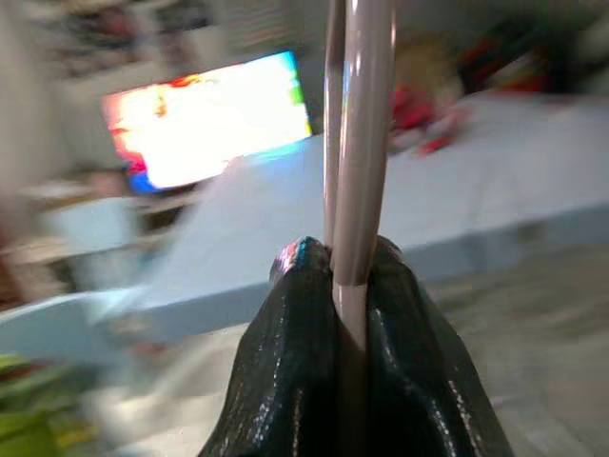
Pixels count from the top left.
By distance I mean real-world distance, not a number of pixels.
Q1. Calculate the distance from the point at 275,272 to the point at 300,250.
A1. approximately 0.7 centimetres

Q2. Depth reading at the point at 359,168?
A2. approximately 6.4 centimetres

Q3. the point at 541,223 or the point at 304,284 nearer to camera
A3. the point at 304,284

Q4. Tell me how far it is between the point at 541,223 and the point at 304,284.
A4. approximately 34.7 centimetres

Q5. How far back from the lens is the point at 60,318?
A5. approximately 80.5 centimetres

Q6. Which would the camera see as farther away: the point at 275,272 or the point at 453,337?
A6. the point at 275,272

